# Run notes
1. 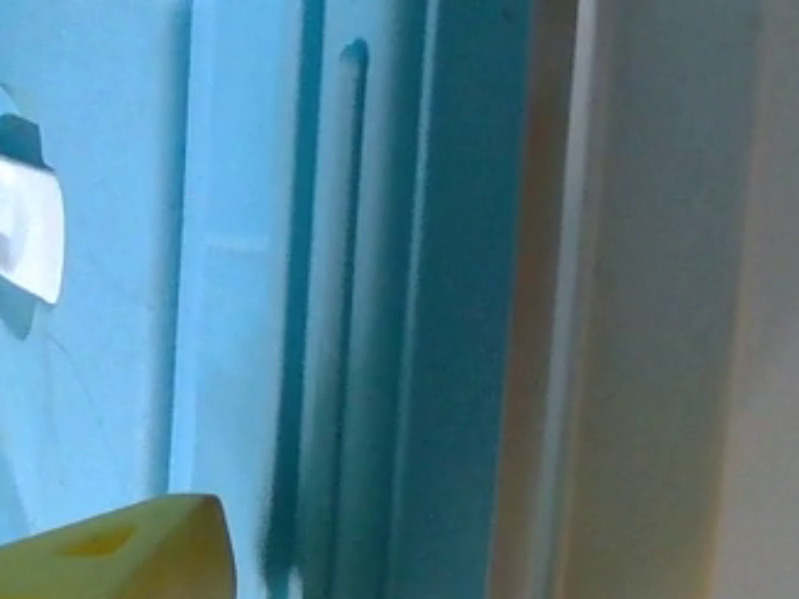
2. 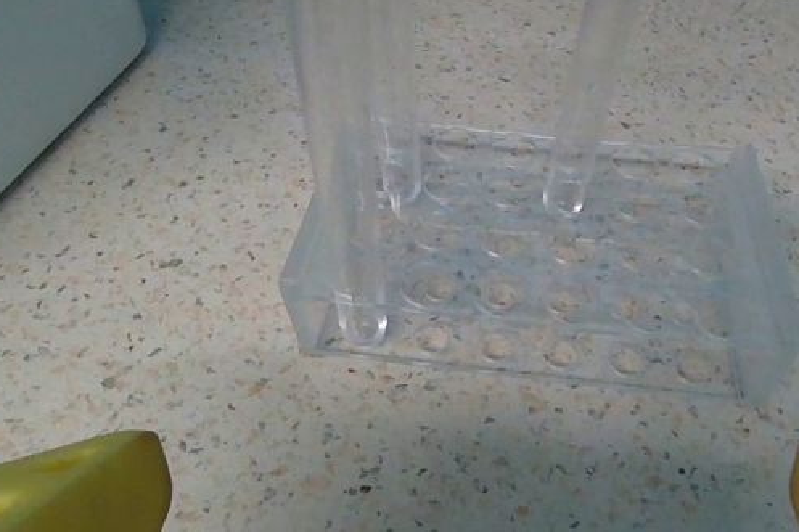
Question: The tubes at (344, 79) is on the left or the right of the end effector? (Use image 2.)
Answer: Left.

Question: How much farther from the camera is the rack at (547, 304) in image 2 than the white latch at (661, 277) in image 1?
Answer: 3 inches.

